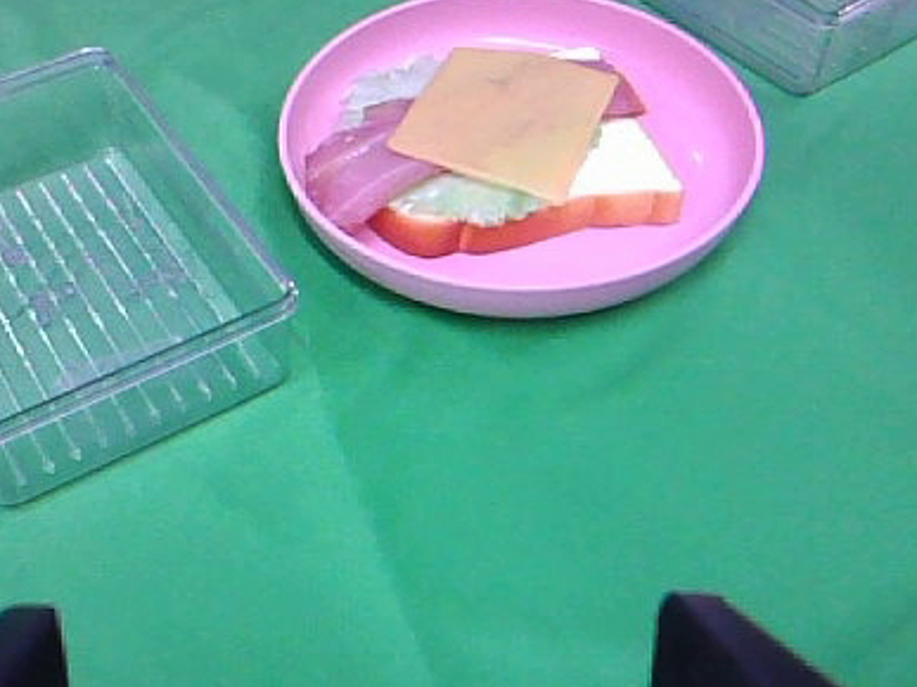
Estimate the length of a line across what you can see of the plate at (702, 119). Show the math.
Actual size: about 20.7 cm
Opposite edges: (280, 151), (764, 151)
Apparent size = 764 - 280 = 484 px
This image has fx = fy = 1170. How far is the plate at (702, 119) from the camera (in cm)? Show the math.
Depth = focal length * actual size / apparent size = 1170 * 20.7 / 484 = 50.0 cm
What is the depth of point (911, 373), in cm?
45.7
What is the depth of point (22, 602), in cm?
40.3
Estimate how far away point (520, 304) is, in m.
0.460
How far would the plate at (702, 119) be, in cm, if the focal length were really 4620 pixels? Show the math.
Depth = focal length * actual size / apparent size = 4620 * 20.7 / 484 = 197.6 cm
